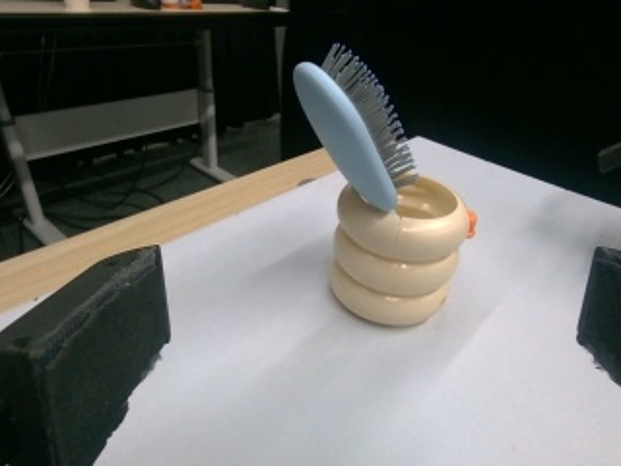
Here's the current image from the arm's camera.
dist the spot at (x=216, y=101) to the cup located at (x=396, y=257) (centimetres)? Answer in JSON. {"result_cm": 214.4}
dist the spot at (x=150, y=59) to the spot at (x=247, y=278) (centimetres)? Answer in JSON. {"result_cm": 158.5}
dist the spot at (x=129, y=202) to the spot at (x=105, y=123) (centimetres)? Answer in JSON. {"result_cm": 31.2}
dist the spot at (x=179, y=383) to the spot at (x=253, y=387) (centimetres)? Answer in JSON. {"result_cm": 4.8}
